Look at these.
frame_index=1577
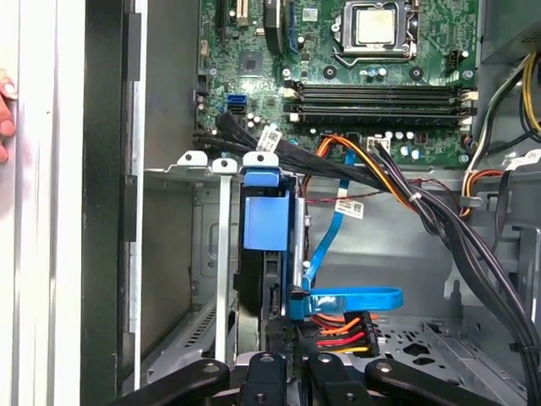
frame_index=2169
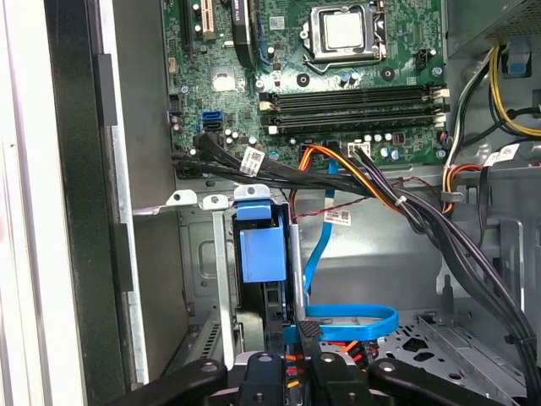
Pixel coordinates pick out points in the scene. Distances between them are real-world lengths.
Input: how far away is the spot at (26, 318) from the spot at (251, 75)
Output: 327mm
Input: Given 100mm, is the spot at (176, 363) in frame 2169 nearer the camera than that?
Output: No
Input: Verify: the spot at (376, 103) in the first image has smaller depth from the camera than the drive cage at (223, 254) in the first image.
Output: No
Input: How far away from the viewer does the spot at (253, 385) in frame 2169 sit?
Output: 96mm
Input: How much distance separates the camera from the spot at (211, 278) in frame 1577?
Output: 328mm
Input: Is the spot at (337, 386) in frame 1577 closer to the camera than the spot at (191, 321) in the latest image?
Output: Yes
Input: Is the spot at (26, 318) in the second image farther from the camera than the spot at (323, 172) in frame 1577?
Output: Yes
